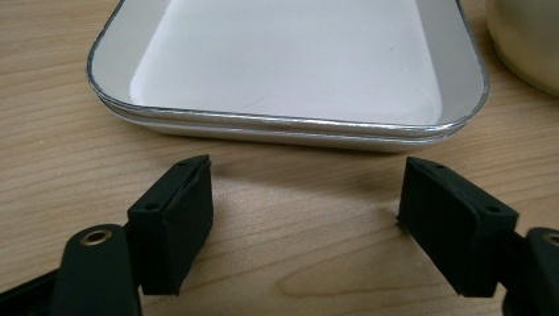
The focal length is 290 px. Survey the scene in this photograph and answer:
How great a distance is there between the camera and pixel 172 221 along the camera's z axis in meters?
0.066

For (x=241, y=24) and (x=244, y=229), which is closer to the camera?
(x=244, y=229)

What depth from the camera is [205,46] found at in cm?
14.1

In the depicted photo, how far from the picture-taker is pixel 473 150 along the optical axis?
122mm

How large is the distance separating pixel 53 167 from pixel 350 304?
124 millimetres

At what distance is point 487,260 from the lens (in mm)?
62

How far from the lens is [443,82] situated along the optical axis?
0.126m

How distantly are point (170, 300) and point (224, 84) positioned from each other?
8.8 cm

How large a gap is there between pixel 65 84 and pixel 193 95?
0.215 ft

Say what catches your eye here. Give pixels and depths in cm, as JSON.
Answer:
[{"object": "white tray", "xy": [290, 124], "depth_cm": 9.5}]

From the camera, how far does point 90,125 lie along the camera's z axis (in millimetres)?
124

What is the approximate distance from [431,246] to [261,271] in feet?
0.174

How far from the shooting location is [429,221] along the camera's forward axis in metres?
0.076

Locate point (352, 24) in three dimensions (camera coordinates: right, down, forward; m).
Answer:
(0.038, -0.071, 0.150)

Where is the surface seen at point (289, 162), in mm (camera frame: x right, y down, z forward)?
(4, 2, 117)

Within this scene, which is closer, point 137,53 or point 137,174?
point 137,174

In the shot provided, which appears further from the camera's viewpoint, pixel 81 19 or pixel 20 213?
pixel 81 19

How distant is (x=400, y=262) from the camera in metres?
0.098
